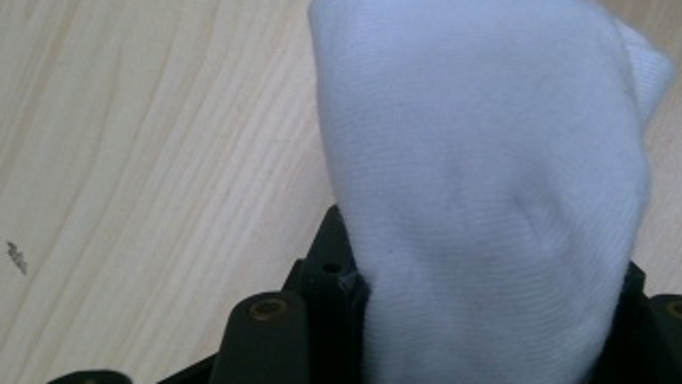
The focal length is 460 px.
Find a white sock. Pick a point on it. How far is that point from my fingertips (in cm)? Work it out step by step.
Where the fingertips would meet: pixel (453, 237), depth ~ 11.2 cm
White sock: pixel (482, 193), depth ~ 7.4 cm
Ahead = object depth - fingertip depth = 7.4 - 11.2 = -3.8 cm
Right of the fingertips ~ 0.1 cm
Down from the fingertips ~ -0.9 cm
Total distance = sqrt(ahead**2 + right**2 + down**2) = sqrt((-3.8)**2 + 0.1**2 + (-0.9)**2) = 3.9 cm
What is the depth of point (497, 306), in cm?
7.3
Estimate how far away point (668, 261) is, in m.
0.15
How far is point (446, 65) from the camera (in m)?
0.08
